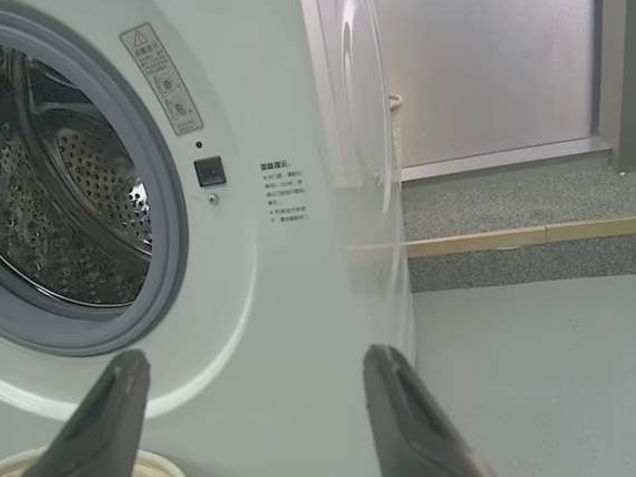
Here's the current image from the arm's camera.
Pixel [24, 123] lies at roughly 842 mm from the camera.
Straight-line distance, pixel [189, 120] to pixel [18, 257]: 399 mm.
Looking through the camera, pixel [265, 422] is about 528 mm away.
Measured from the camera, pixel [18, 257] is 677 mm away.
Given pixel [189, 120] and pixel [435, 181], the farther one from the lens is pixel [435, 181].
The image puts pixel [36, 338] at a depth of 570 mm.
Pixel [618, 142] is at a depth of 1276 mm.
